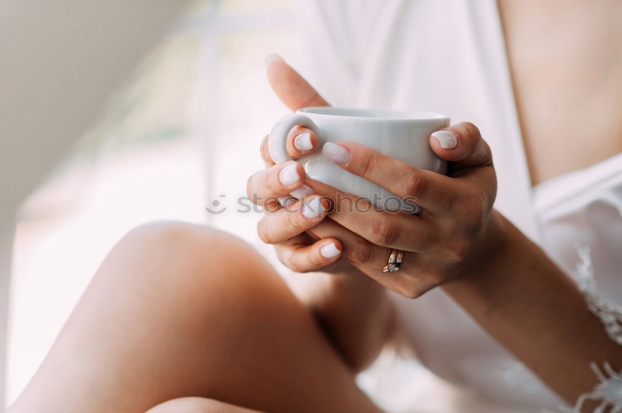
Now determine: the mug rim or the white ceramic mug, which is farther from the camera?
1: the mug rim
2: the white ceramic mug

1

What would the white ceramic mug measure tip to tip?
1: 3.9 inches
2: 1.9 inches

1

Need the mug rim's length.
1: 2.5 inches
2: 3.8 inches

2

